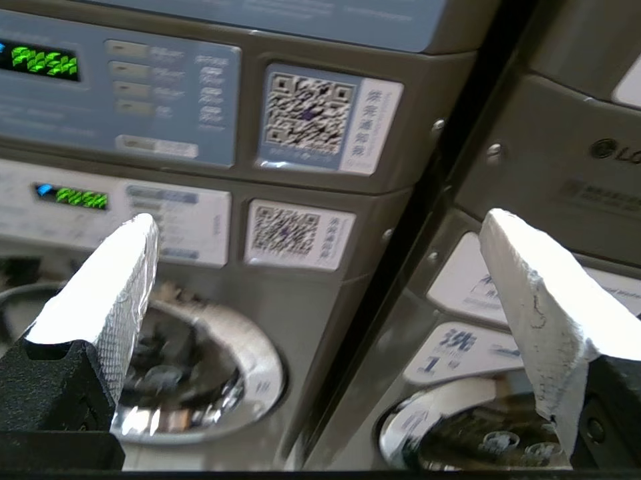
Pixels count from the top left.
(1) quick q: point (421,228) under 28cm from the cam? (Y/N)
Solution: N
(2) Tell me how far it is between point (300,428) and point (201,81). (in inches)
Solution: About 27.9in.
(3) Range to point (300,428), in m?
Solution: Its depth is about 0.830m.
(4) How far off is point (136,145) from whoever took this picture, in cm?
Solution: It's roughly 34.4cm from the lens.
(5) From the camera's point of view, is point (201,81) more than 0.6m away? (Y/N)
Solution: N
